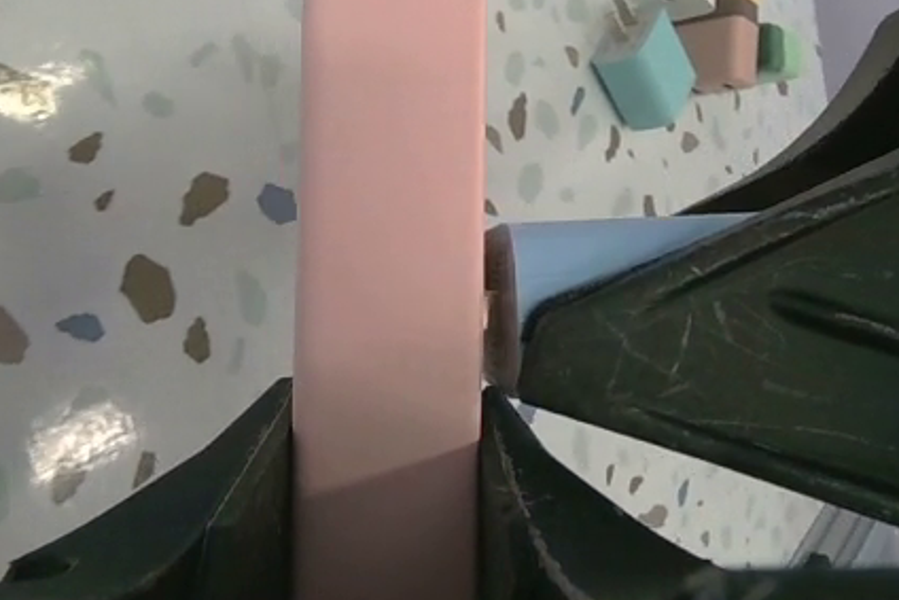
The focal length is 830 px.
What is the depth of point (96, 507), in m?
0.21
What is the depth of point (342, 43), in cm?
11.4
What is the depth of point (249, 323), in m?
0.24
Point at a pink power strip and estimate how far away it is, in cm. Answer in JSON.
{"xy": [391, 170], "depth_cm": 11.4}
